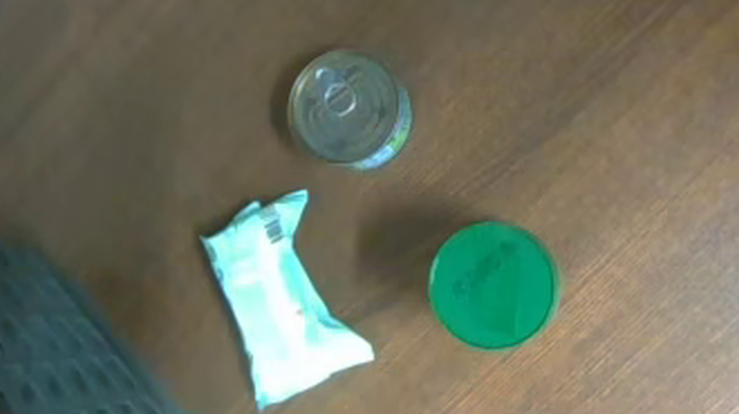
Taking depth into account, what's the distance between the green-lidded jar seen at 496,280 and the pale mint packet seen at 301,345?
5.7 inches
which is deeper the green-lidded jar seen at 496,280 or the pale mint packet
The pale mint packet
How wide should I open the fingers to get around the green-lidded jar seen at 496,280?
2.6 inches
